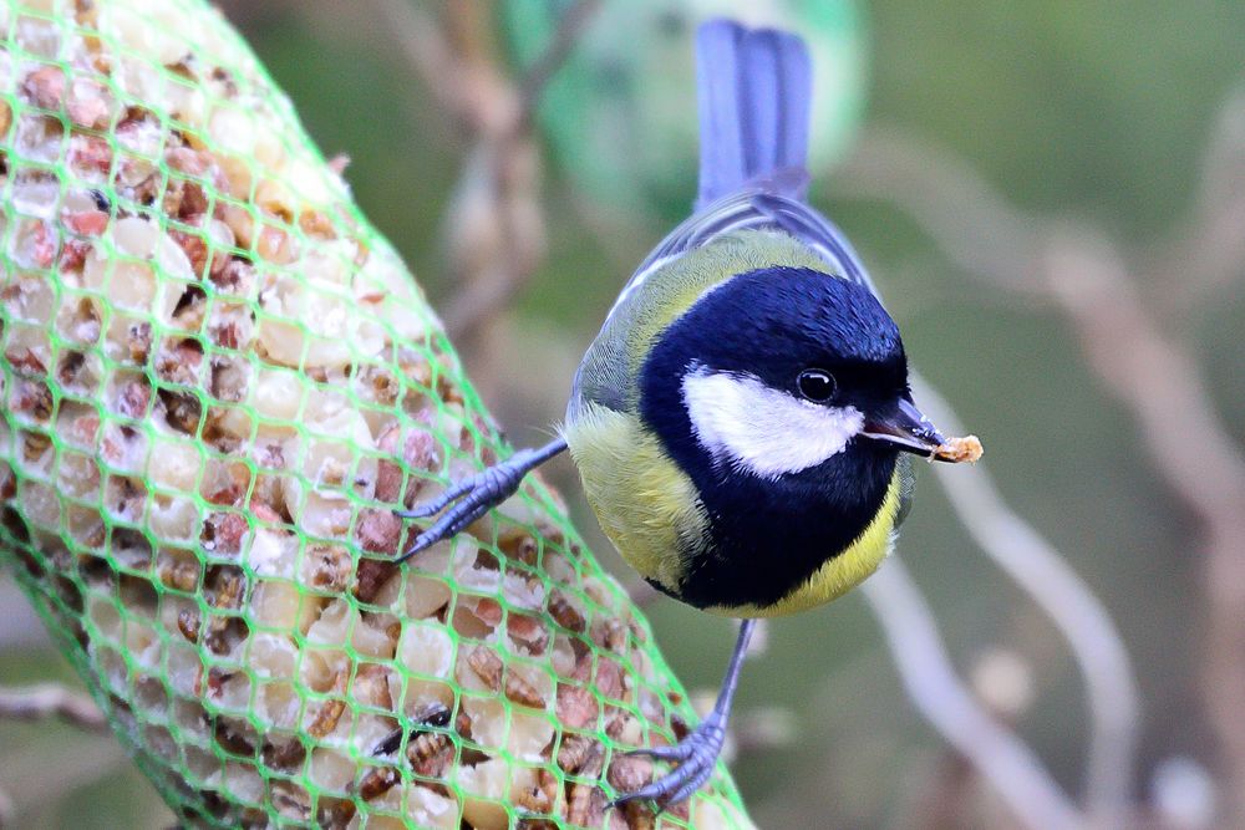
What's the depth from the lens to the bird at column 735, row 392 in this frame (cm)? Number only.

24.3

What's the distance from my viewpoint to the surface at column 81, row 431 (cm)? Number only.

22.9

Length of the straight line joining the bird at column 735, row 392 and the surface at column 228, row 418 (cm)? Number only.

5.8

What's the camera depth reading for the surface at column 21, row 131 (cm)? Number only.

23.4

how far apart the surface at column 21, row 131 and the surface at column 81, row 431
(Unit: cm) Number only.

3.5

